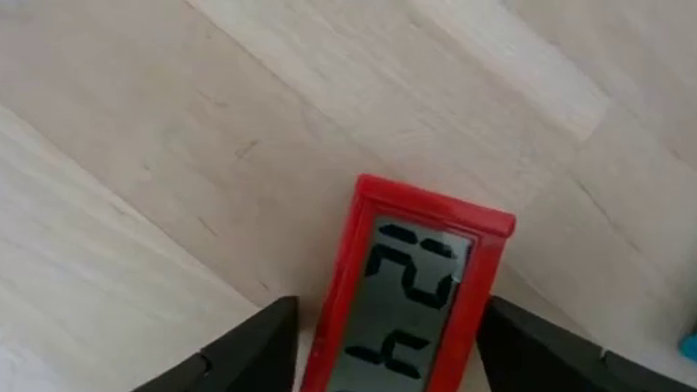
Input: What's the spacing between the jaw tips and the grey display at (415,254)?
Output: about 2.5 centimeters
